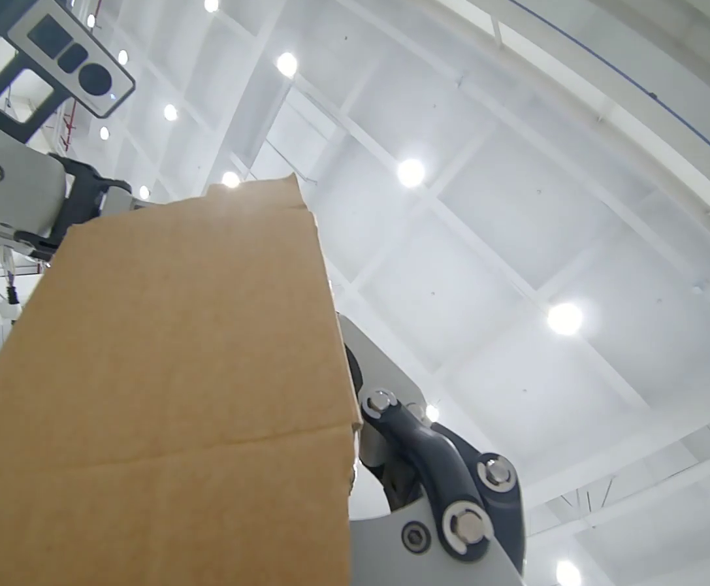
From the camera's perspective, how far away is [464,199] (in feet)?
17.017

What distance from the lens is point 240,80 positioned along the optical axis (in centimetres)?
589.7

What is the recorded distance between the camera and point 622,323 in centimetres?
452.7

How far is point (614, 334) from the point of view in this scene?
15.096ft

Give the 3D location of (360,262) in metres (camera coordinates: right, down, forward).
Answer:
(0.104, -0.594, 6.226)

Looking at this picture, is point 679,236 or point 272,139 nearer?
point 679,236

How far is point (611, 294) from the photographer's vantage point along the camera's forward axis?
4.526 metres

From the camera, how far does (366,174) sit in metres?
5.824

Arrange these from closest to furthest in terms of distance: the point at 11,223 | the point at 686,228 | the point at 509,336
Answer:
the point at 11,223, the point at 686,228, the point at 509,336

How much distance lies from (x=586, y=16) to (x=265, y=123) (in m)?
5.175

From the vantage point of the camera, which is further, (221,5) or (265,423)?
(221,5)

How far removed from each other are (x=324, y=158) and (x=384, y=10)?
2.346 meters

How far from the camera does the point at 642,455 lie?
14.593 feet

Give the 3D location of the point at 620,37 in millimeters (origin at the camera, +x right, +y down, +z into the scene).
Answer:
(3141, -3044, 3610)

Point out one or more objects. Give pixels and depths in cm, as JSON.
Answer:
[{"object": "carton wall", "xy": [157, 385], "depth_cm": 6.4}]

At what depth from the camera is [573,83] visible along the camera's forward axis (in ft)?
13.289

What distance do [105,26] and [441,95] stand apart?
691.6cm
